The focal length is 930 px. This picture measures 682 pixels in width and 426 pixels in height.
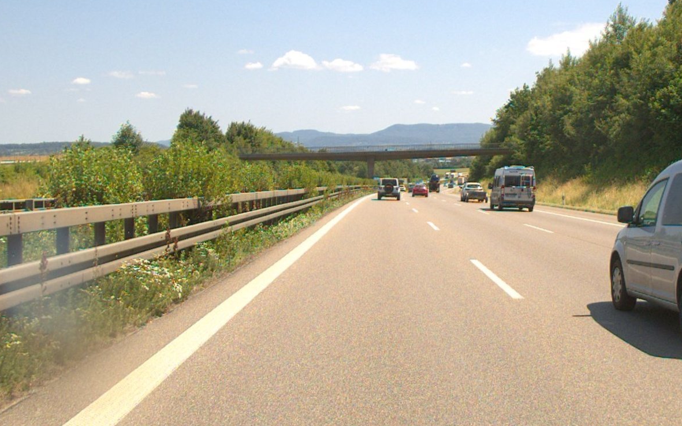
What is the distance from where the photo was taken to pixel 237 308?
10970mm

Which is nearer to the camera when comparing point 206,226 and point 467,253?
point 206,226

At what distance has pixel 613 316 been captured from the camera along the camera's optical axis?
10.6m

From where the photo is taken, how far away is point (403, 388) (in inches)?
267

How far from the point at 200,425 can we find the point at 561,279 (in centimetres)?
997

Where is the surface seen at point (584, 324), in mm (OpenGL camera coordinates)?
(2632, -1146, -9987)

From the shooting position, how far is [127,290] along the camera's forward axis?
397 inches

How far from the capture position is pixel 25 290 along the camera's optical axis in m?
7.97

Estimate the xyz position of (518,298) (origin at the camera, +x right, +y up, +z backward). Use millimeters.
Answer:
(2334, -1071, -12217)

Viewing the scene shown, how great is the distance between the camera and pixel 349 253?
19.3 m

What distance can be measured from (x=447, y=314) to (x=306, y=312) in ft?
5.29

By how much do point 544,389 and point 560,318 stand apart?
12.5 ft

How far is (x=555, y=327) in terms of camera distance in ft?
32.1

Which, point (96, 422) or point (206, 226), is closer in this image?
point (96, 422)

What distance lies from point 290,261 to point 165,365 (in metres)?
9.67

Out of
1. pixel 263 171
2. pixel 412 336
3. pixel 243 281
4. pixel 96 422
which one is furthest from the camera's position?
pixel 263 171

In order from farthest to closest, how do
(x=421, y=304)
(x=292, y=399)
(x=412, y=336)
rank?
(x=421, y=304) > (x=412, y=336) > (x=292, y=399)

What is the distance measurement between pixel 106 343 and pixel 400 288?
5497 mm

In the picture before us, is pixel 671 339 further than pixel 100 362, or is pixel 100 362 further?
pixel 671 339

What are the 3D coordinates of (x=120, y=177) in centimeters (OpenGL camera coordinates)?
(-423, 66, -1820)

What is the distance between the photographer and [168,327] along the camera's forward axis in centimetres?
959

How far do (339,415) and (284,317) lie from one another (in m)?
4.36

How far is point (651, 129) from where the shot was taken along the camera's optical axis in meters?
67.1
